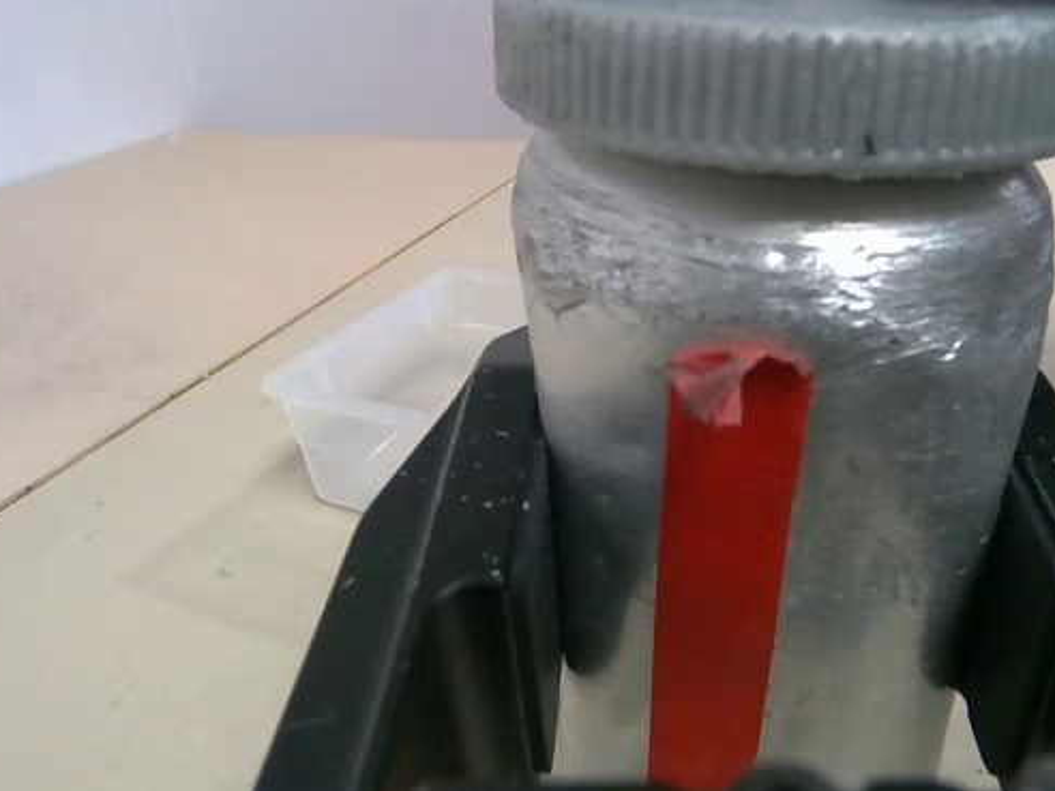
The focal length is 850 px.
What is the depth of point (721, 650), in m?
0.06
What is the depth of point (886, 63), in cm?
5.1
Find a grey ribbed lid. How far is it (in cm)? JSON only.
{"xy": [966, 86], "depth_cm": 5.3}
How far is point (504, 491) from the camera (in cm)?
6.4
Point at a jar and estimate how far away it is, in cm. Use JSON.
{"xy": [775, 166], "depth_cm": 5.3}
